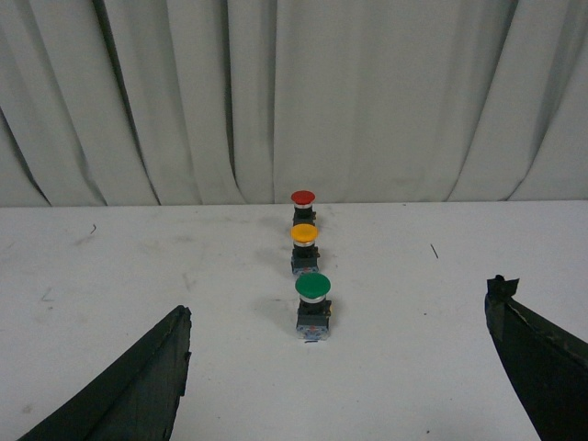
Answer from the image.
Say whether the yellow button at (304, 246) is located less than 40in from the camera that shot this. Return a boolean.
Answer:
true
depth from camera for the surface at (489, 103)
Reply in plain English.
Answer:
In this image, the depth of the surface at (489, 103) is roughly 22.9in.
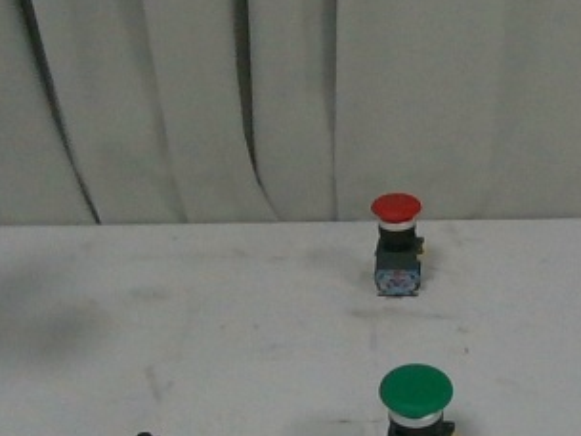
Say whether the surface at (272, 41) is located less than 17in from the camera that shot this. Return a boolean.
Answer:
false
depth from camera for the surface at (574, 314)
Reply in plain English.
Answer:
In this image, the depth of the surface at (574, 314) is roughly 21.9in.
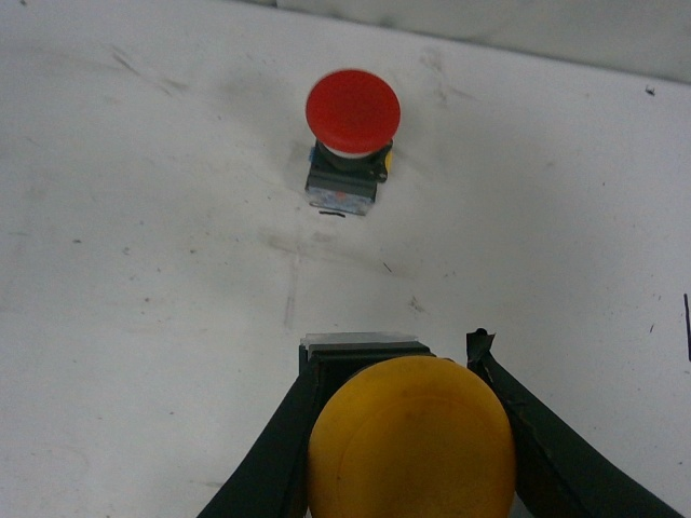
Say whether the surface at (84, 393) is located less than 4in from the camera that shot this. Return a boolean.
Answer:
false
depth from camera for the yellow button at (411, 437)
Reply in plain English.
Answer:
In this image, the depth of the yellow button at (411, 437) is roughly 2.8in.
